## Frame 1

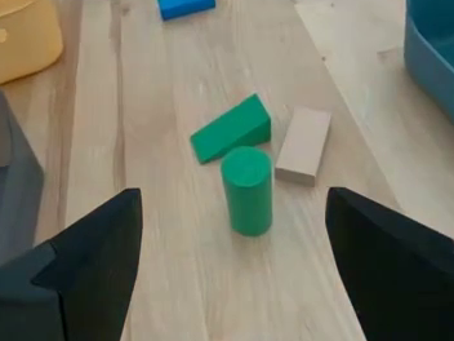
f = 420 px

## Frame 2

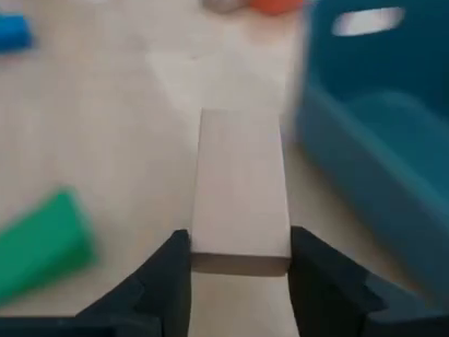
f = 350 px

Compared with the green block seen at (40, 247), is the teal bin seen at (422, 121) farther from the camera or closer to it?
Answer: farther
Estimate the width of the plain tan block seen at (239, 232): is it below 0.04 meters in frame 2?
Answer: yes
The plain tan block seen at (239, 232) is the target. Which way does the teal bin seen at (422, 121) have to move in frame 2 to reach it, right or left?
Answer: left
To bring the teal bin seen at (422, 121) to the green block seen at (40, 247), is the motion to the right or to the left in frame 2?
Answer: left
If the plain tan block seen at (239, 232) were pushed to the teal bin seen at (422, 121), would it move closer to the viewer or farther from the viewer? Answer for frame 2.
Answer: farther
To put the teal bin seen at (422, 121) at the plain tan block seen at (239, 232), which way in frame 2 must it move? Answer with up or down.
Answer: down
